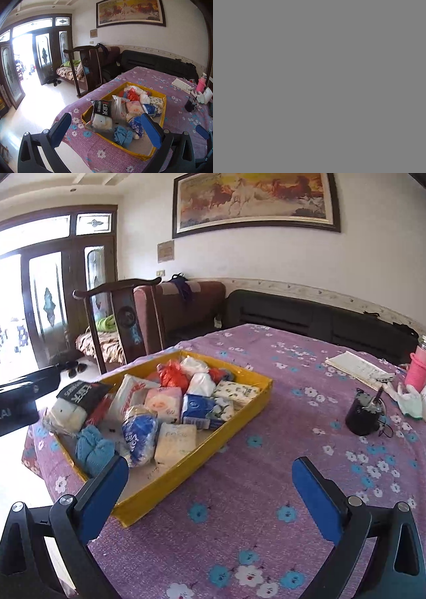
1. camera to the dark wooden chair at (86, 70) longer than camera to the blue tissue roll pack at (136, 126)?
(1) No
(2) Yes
2
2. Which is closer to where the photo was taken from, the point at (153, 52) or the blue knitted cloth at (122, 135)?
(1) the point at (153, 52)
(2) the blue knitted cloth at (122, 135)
2
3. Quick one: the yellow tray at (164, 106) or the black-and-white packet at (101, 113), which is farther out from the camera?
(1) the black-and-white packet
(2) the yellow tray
2
